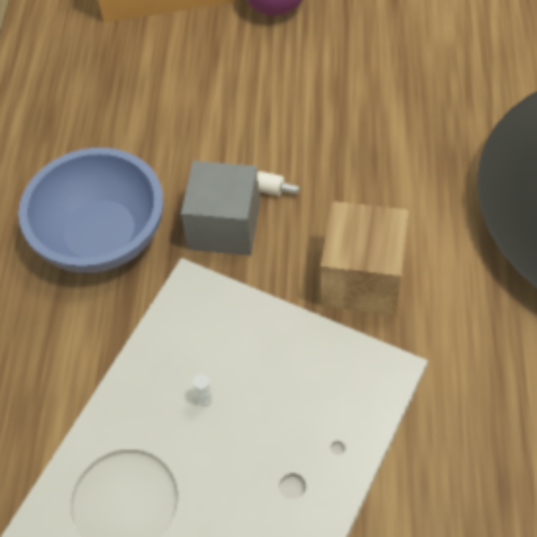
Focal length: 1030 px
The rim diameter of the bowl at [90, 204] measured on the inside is 0.07 metres.
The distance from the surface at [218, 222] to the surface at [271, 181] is 0.05 metres.
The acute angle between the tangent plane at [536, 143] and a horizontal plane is 26°.
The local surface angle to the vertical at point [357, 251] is 90°.
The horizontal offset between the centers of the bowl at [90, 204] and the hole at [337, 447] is 0.19 metres.
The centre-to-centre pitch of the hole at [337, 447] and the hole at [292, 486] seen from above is 0.03 metres.
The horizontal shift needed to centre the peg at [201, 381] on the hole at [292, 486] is 0.06 metres.
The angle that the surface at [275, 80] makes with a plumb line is 90°.
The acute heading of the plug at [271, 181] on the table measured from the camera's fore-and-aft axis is 68°.
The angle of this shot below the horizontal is 58°.
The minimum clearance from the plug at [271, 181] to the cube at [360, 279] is 0.04 metres.
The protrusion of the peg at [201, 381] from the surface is 0.02 metres.
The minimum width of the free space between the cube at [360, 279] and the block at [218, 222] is 0.04 metres.
